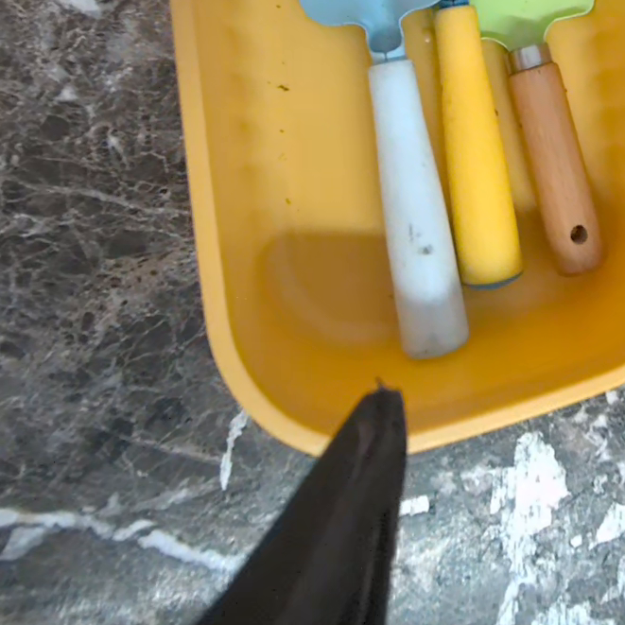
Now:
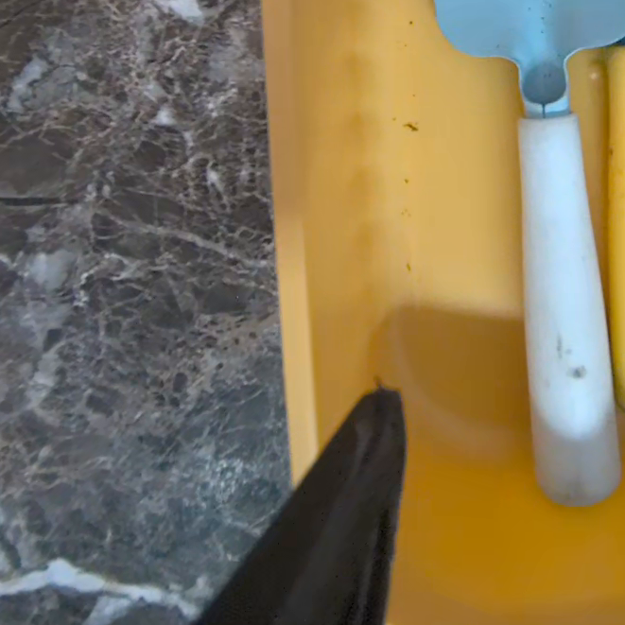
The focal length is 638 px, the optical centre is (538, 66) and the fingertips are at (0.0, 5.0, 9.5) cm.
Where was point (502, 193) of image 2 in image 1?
[360, 132]
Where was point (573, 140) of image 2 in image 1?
[410, 77]
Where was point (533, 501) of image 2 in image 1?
[400, 364]
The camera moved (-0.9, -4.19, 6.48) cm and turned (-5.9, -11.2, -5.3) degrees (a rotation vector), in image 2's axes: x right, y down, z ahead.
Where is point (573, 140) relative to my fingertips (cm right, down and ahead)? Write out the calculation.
Match in image 1: (410, 77)
Lens distortion: small
Corrected for the turn = (410, 77) rotated by (5.9, 11.2, 5.3) degrees = (539, 5)
Parallax in y = 5 - 140 = -135 px
Pixels from centre = 5 - 66 = -61 px
Depth = (focal length * move down - pixels from centre * move ahead) / parallax = (638 * (-4.19) - (-61) * 6.48) / (-135) = (-2673.22 - (-395.28)) / (-135) = -2277.94 / (-135) = 16.9 cm
Right of the camera ~ 0.9 cm
Down from the camera ~ 1.8 cm
Offset = (right, down, depth) - fingertips = (0.9, 1.8, 16.9) - (0.0, 5.0, 9.5) = (0.9, -3.2, 7.4) cm
Would closing now pinch that exact spot? no
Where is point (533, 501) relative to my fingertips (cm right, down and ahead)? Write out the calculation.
Match in image 1: (400, 364)
Lens distortion: small
Corrected for the turn = (400, 364) rotated by (5.9, 11.2, 5.3) degrees = (508, 274)
Parallax in y = 274 - 501 = -227 px
Pixels from centre = 274 - 66 = 208 px
Depth = (focal length * move down - pixels from centre * move ahead) / parallax = (638 * (-4.19) - 208 * 6.48) / (-227) = (-2673.22 - 1347.84) / (-227) = -4021.06 / (-227) = 17.7 cm
Right of the camera ~ -0.1 cm
Down from the camera ~ 11.3 cm
Offset = (right, down, depth) - fingertips = (-0.1, 11.3, 17.7) - (0.0, 5.0, 9.5) = (-0.1, 6.3, 8.2) cm
Would closing now pinch that exact spot? no
